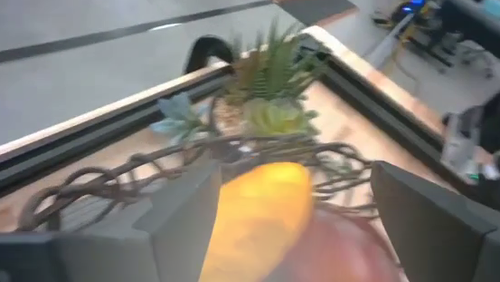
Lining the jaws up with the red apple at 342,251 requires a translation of 32 millimetres to the right and 75 millimetres down.
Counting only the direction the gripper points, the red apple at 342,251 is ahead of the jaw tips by 39 millimetres.
